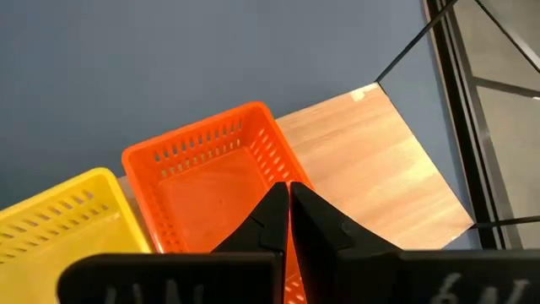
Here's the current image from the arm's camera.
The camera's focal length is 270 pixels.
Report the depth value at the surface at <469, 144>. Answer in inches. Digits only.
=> 15.3
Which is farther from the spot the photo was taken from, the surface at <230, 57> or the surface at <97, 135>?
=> surface at <230, 57>
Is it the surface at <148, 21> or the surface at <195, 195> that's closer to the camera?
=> surface at <195, 195>
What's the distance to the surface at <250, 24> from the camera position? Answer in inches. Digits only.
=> 15.5
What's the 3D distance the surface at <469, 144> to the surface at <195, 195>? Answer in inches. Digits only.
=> 15.0
